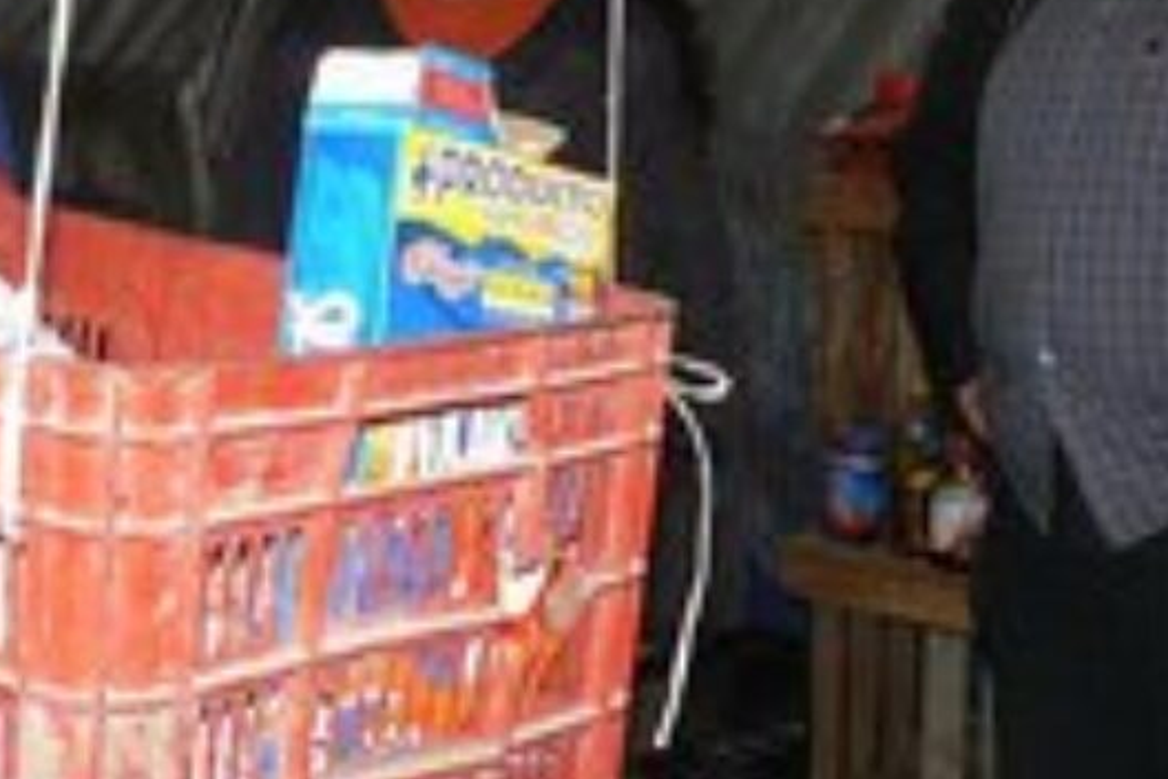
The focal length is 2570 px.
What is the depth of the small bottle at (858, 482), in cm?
354.9
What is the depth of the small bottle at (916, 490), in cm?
350.6
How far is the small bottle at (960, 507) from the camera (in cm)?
343.8
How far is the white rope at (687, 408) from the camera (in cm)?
99.1
